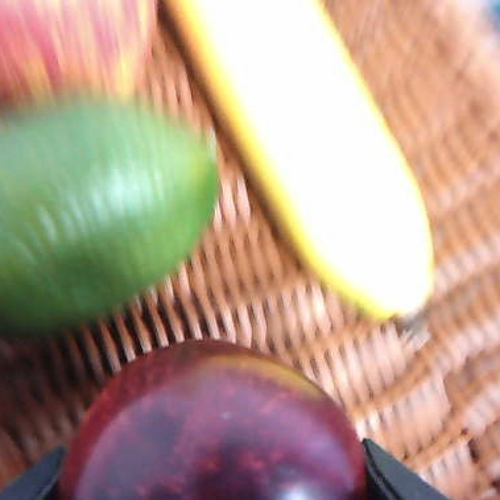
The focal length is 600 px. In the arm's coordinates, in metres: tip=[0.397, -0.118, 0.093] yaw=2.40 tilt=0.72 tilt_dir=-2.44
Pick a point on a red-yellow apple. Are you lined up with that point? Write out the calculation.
Red-yellow apple: pixel (34, 40)
Going straight down, the gripper lands at: (220, 461)
Error right in the picture ≈ -0.046 m
Error up in the picture ≈ 0.103 m
Picture right, in the arm's axes = (cos(yaw), sin(yaw)) = (cos(2.40), sin(2.40)) = (-0.737, 0.675)
Picture up, in the arm's axes = (-sin(yaw), cos(yaw)) = (-0.675, -0.737)
Move = error right × picture right + error up × picture up = -0.046 × (-0.737, 0.675) + 0.103 × (-0.675, -0.737) = (-0.036, -0.107) m
Goal = tip + move = (0.397, -0.118) + (-0.036, -0.107) = (0.361, -0.225) m
Length of the move = √((-0.036)² + (-0.107)²) = 0.113 m
Lined up (within 0.02 m)? 0.113 ≥ 0.02, so no
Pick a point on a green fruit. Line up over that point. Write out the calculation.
Green fruit: pixel (61, 211)
Going straight down, the gripper lands at: (220, 461)
Error right in the picture ≈ -0.036 m
Error up in the picture ≈ 0.056 m
Picture right, in the arm's axes = (cos(yaw), sin(yaw)) = (cos(2.40), sin(2.40)) = (-0.737, 0.675)
Picture up, in the arm's axes = (-sin(yaw), cos(yaw)) = (-0.675, -0.737)
Move = error right × picture right + error up × picture up = -0.036 × (-0.737, 0.675) + 0.056 × (-0.675, -0.737) = (-0.011, -0.066) m
Goal = tip + move = (0.397, -0.118) + (-0.011, -0.066) = (0.386, -0.184) m
Length of the move = √((-0.011)² + (-0.066)²) = 0.067 m
Lined up before moving (within 0.02 m)? 0.067 ≥ 0.02, so no
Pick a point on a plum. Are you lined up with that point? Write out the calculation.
Plum: pixel (213, 488)
Going straight down, the gripper lands at: (220, 461)
Error right in the picture ≈ -0.005 m
Error up in the picture ≈ -0.008 m
Picture right, in the arm's axes = (cos(yaw), sin(yaw)) = (cos(2.40), sin(2.40)) = (-0.737, 0.675)
Picture up, in the arm's axes = (-sin(yaw), cos(yaw)) = (-0.675, -0.737)
Move = error right × picture right + error up × picture up = -0.005 × (-0.737, 0.675) + (-0.008) × (-0.675, -0.737) = (0.009, 0.003) m
Goal = tip + move = (0.397, -0.118) + (0.009, 0.003) = (0.406, -0.115) m
Length of the move = √(0.009² + 0.003²) = 0.009 m
Lined up (within 0.02 m)? 0.009 < 0.02, so yes
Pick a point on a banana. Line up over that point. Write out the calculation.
Banana: pixel (312, 158)
Going straight down, the gripper lands at: (220, 461)
Error right in the picture ≈ 0.028 m
Error up in the picture ≈ 0.084 m
Picture right, in the arm's axes = (cos(yaw), sin(yaw)) = (cos(2.40), sin(2.40)) = (-0.737, 0.675)
Picture up, in the arm's axes = (-sin(yaw), cos(yaw)) = (-0.675, -0.737)
Move = error right × picture right + error up × picture up = 0.028 × (-0.737, 0.675) + 0.084 × (-0.675, -0.737) = (-0.077, -0.043) m
Goal = tip + move = (0.397, -0.118) + (-0.077, -0.043) = (0.320, -0.161) m
Length of the move = √((-0.077)² + (-0.043)²) = 0.088 m
Lined up before moving (within 0.02 m)? 0.088 ≥ 0.02, so no
